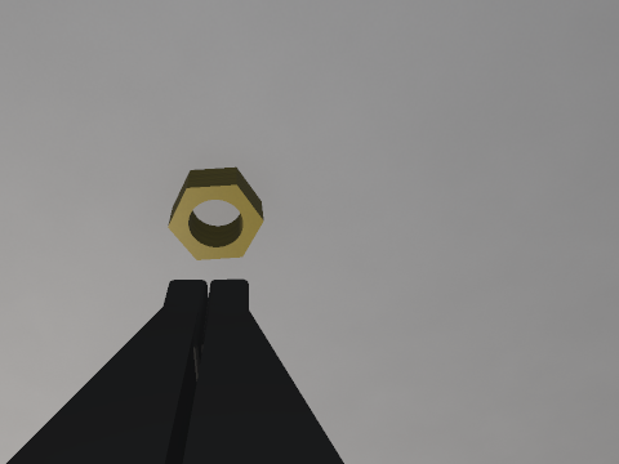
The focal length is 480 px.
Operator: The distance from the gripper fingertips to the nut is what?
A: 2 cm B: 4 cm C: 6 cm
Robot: B
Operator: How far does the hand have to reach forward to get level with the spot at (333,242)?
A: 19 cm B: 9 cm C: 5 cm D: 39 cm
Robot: C
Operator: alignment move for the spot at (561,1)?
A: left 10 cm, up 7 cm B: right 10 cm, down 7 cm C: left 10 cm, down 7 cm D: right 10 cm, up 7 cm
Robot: D
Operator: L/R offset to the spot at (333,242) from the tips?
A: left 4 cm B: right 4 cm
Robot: B
